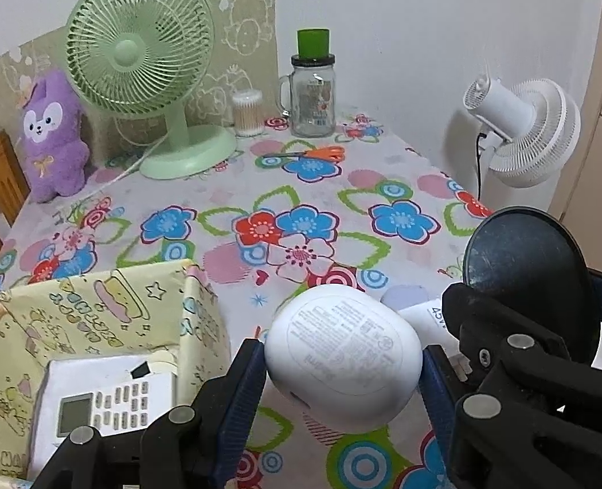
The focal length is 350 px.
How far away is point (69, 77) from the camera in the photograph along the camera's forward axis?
37.5cm

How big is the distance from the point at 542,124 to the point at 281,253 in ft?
2.154

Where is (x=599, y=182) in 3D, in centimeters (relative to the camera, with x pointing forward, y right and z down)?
(88.6, 102.4, -23.2)

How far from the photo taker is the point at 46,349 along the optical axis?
0.246 m

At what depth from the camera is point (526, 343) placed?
0.220ft

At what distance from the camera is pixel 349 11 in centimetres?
58.8

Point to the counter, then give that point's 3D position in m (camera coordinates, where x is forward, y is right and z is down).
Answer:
(313, 201), at (0.438, 0.016, -0.054)

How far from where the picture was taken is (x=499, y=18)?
653 mm

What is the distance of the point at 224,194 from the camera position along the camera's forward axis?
468 millimetres

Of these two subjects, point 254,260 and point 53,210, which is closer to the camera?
point 254,260

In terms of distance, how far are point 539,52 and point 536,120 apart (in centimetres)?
34.3

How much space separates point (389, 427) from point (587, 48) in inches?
50.75

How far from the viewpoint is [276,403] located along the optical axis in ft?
0.796

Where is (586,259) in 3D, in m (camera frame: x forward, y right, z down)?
(1.015, 1.077, 0.049)

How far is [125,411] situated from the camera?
19.7 cm

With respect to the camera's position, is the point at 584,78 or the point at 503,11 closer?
the point at 503,11

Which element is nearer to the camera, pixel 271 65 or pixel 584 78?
pixel 271 65

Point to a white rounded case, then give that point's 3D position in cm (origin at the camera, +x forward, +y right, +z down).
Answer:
[343, 360], at (10.3, 1.3, 3.5)
